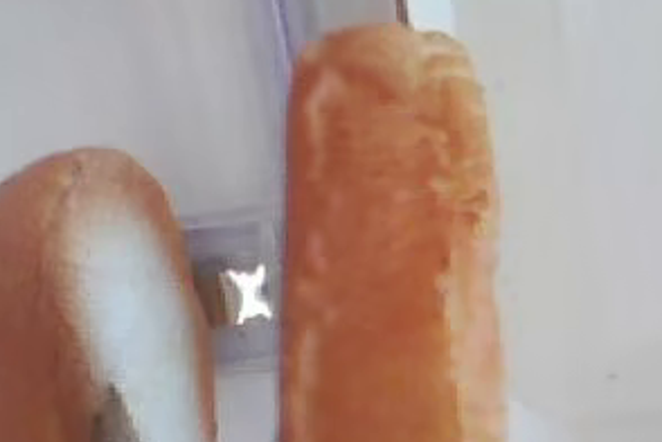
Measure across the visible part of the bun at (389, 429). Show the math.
Physical size ≈ 1.7 cm
Opposite edges: (279, 432), (502, 426)
Size in pixels = √((502 − 279)² + (432 − 426)²) = 223 px
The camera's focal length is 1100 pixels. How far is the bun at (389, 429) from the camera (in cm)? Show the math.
Depth = focal length × physical size / size in pixels = 1100 × 1.7 / 223 = 8.4 cm
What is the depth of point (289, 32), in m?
0.229
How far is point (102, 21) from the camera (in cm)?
23.0
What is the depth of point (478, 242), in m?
0.085
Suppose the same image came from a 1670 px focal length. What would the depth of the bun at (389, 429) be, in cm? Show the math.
Depth = focal length × physical size / size in pixels = 1670 × 1.7 / 223 = 12.7 cm
